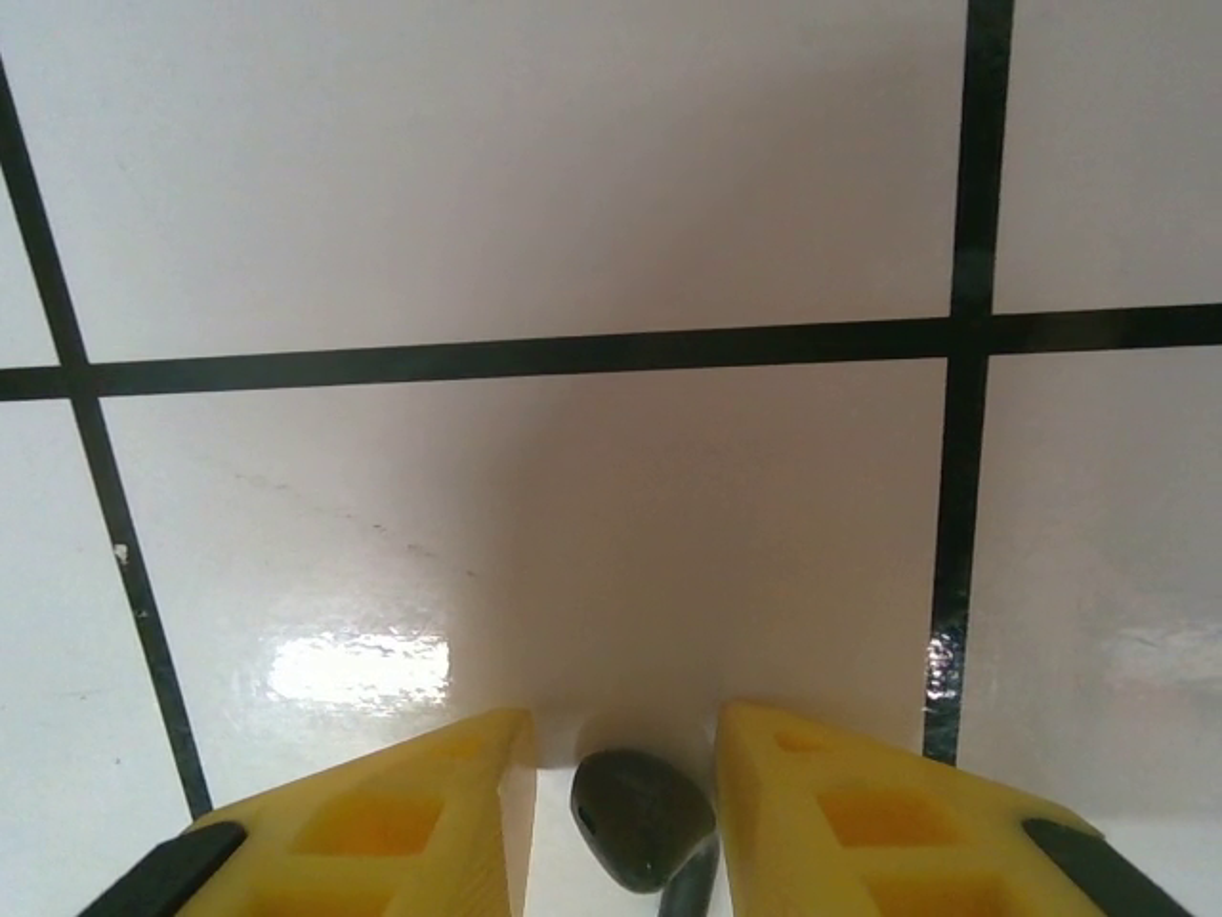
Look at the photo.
Would you mind estimating how wide the black bud near (640, 812) is? 1.7 centimeters
How far away does the table near (573, 191) sit from the point where this was shot? 7.5 centimeters
So how far away from us is the black bud near (640, 812) in this picture? 8.7 centimeters
